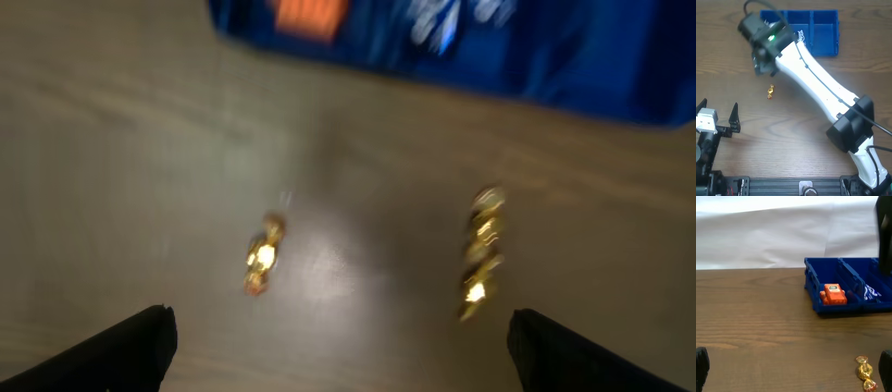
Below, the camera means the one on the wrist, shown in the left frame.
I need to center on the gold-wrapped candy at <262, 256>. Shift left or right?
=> Left.
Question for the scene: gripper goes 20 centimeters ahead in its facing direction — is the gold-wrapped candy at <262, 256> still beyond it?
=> no
